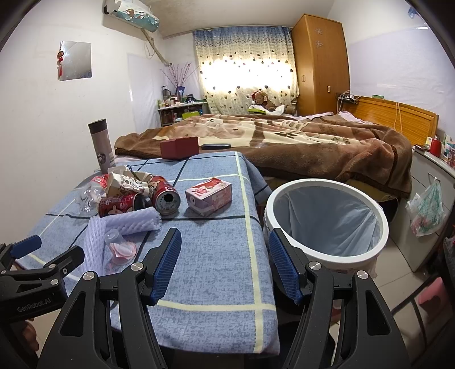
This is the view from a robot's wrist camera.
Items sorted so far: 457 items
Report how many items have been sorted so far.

So far, 457 items have been sorted.

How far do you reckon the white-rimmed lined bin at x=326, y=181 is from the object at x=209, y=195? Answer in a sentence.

A string stretched from the white-rimmed lined bin at x=326, y=181 to the object at x=209, y=195 would measure 26.8 cm.

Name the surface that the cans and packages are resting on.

A table with a blue striped cloth

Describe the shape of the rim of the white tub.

The rim is round, appearing as an oval from this angle.

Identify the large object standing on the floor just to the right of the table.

It is a large, open white bin or tub.

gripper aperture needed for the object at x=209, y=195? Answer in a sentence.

To fit around the object at x=209, y=195, the fingers should spread 8.4 cm.

